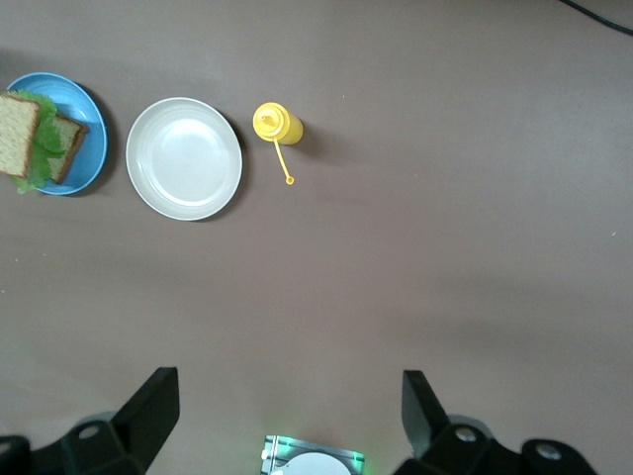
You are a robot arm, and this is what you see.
the yellow squeeze bottle along-axis distance ahead of gripper	335 mm
gripper-frame vertical shift to the yellow squeeze bottle	Up by 163 mm
